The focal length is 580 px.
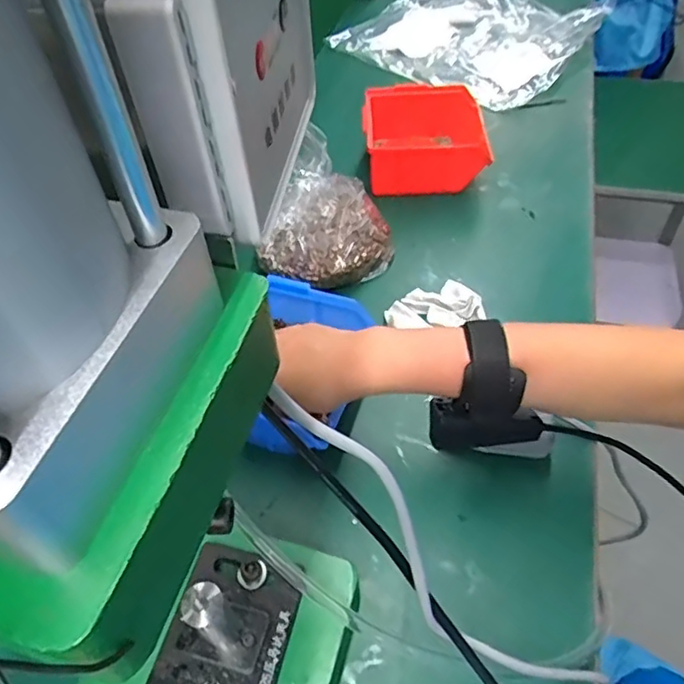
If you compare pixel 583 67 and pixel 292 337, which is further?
pixel 583 67

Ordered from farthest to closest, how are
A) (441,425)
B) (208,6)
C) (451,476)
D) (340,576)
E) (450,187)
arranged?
(450,187), (451,476), (441,425), (340,576), (208,6)

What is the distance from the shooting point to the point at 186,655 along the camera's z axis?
1.042 feet

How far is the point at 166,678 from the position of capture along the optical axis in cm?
31.3

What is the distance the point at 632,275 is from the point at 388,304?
1064 mm

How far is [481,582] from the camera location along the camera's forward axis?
0.390 metres

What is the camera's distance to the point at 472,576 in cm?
39.1

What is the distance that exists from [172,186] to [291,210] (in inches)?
15.92

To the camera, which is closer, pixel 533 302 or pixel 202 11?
pixel 202 11

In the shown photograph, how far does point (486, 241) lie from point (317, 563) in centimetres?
36.9

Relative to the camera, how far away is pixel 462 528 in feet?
1.348

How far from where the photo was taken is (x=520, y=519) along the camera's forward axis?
0.420 metres

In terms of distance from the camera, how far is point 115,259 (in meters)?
0.112

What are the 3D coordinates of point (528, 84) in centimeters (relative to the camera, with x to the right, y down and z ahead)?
(25.3, -35.0, 78.5)

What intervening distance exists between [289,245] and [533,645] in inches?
14.48

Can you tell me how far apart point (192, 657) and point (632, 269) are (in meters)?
1.347

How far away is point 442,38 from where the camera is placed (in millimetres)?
907

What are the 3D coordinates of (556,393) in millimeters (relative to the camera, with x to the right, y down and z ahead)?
(126, 30, 348)

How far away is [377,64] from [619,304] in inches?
34.94

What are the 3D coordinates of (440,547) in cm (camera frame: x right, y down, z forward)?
(6.7, 14.0, 40.2)

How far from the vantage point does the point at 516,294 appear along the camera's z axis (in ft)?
1.836

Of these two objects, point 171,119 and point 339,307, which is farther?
point 339,307

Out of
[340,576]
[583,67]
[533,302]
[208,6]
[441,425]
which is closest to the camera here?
[208,6]
